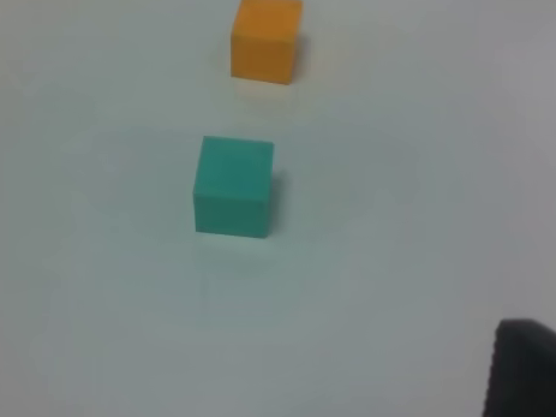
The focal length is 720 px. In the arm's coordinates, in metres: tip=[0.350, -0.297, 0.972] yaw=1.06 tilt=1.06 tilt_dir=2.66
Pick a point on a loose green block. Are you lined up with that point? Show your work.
Loose green block: pixel (233, 188)
Where the gripper would land if it went straight down: below the image
Error right in the image ≈ 0.008 m
Error up in the image ≈ 0.190 m
Image right, in the arm's axes = (cos(yaw), sin(yaw)) = (cos(1.06), sin(1.06)) = (0.489, 0.872)
Image up, in the arm's axes = (-sin(yaw), cos(yaw)) = (-0.872, 0.489)
Move = error right · image right + error up · image up = 0.008 · (0.489, 0.872) + 0.190 · (-0.872, 0.489) = (-0.162, 0.100) m
Target = tip + move = (0.350, -0.297) + (-0.162, 0.100) = (0.188, -0.197) m
Length of the move = √((-0.162)² + 0.100²) = 0.190 m
Lined up (within 0.02 m)? 0.190 ≥ 0.02, so no
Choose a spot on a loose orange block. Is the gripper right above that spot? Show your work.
Loose orange block: pixel (267, 36)
Where the gripper would land if it went straight down: below the image
Error right in the image ≈ 0.034 m
Error up in the image ≈ 0.307 m
Image right, in the arm's axes = (cos(yaw), sin(yaw)) = (cos(1.06), sin(1.06)) = (0.489, 0.872)
Image up, in the arm's axes = (-sin(yaw), cos(yaw)) = (-0.872, 0.489)
Move = error right · image right + error up · image up = 0.034 · (0.489, 0.872) + 0.307 · (-0.872, 0.489) = (-0.251, 0.180) m
Target = tip + move = (0.350, -0.297) + (-0.251, 0.180) = (0.099, -0.117) m
Length of the move = √((-0.251)² + 0.180²) = 0.309 m
Lined up (within 0.02 m)? 0.309 ≥ 0.02, so no
